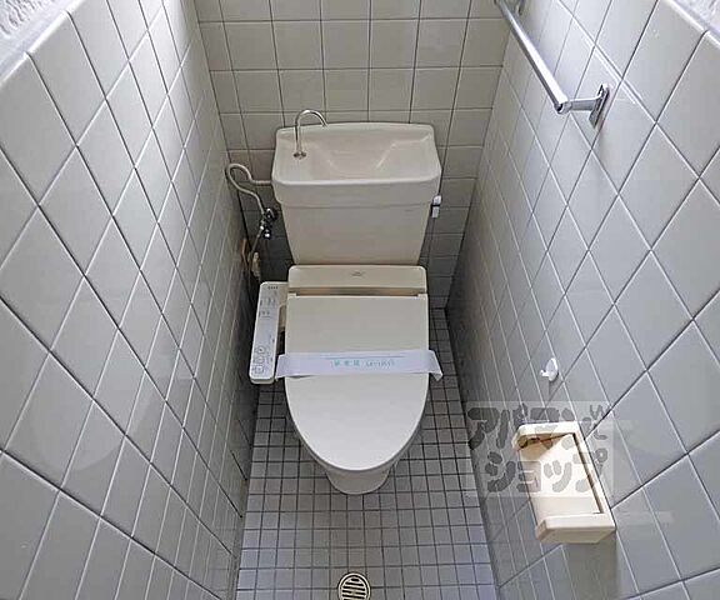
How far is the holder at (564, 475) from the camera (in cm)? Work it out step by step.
Opposite edges: (548, 422), (579, 543)
Actual size ≈ 20.2 cm
Apparent size = sqrt((579 - 548)^2 + (543 - 422)^2) = 125 px
Focal length ≈ 430 px
Distance from the camera = focal length * actual size / apparent size = 430 * 20.2 / 125 = 69.5 cm
